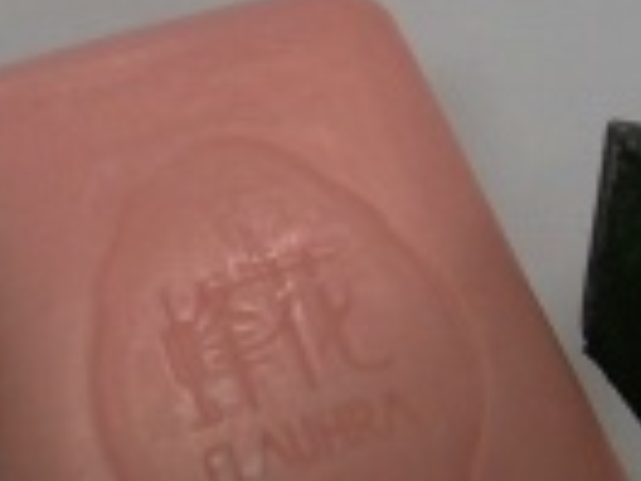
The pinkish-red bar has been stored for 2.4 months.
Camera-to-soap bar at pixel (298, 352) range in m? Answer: 0.091m
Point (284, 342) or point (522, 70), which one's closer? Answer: Point (284, 342)
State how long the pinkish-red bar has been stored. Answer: It has been stored for 2.4 months.
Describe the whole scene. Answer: A pinkish-red, soap-like bar with rounded edges fills most of the view, and its face has an oval outline with embossed characters and lettering. The background is plain grey, and a dark, angular piece, probably part of the gripper, shows at the right edge. The image is rather blurry.
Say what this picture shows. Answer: It shows a close-up of a pinkish-red bar that looks like soap, with an oval outline and characters pressed into its surface, on a grey background.
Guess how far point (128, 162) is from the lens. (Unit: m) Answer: 0.095m
